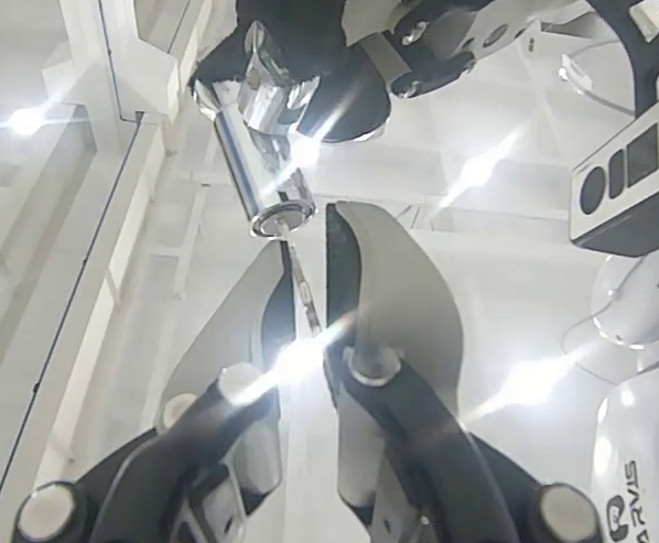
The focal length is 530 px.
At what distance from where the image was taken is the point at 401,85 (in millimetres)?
192

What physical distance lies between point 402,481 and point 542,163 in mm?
5102

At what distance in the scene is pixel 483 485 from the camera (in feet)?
0.24

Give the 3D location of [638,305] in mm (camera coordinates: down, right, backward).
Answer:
(32, 301, -538)

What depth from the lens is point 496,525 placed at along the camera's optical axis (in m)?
0.07

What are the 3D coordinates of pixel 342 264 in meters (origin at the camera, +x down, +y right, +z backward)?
(-0.002, 0.003, -0.114)

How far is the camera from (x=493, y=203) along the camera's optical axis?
4.60 meters

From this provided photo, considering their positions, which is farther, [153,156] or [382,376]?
[153,156]

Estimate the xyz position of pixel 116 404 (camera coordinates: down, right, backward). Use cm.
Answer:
(105.8, -167.2, -415.8)

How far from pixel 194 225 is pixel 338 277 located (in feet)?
15.45

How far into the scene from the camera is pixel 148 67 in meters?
4.85

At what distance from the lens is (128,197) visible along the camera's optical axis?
4.58 m

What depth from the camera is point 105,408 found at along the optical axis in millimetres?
4138

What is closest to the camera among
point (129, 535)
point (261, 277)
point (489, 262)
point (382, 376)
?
point (129, 535)

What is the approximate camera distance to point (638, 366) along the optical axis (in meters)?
0.55

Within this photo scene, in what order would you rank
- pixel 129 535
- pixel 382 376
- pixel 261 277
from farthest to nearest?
pixel 261 277 > pixel 382 376 > pixel 129 535

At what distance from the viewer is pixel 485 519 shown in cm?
6.9

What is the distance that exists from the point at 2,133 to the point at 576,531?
17.295ft

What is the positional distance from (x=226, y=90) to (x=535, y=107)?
210.47 inches

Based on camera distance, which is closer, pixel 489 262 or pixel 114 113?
pixel 489 262

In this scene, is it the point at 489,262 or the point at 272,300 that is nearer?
the point at 272,300

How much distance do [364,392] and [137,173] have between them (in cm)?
498.4

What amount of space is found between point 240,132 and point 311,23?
3.8 cm
